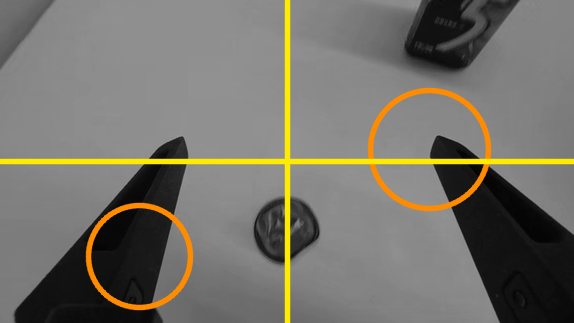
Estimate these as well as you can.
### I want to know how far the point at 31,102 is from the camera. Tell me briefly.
I'd say 22.0 cm.

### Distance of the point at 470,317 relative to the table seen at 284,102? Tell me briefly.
It's about 15.7 cm.

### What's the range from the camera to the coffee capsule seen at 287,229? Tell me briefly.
Depth: 15.4 cm.

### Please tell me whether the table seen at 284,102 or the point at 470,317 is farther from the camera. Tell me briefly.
I'd go with the table seen at 284,102.

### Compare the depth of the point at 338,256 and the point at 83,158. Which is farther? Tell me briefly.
The point at 83,158, I'd say.

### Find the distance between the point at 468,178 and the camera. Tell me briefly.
It's 9.6 cm away.

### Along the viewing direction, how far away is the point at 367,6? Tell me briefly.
23.1 cm.

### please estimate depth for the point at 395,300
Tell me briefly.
Approximately 16.5 cm.

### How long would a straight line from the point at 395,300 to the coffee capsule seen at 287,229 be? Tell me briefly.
Straight line: 6.9 cm.

